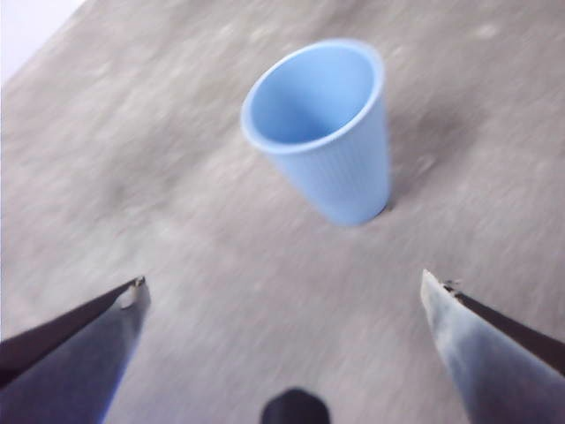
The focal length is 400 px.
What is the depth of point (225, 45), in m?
0.494
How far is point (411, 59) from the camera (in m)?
0.362
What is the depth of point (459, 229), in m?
0.266
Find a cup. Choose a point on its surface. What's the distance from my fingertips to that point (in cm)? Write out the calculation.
Where the fingertips would meet: pixel (289, 287), depth ≈ 13.4 cm
Cup: pixel (312, 114), depth ≈ 28.3 cm
Forward = object depth - fingertip depth = 28.3 - 13.4 = 14.9 cm
Right of the fingertips ≈ 1.7 cm
Down from the fingertips ≈ -9.4 cm
Distance = sqrt(forward^2 + right^2 + down^2) = sqrt(14.9^2 + 1.7^2 + (-9.4)^2) = 17.7 cm
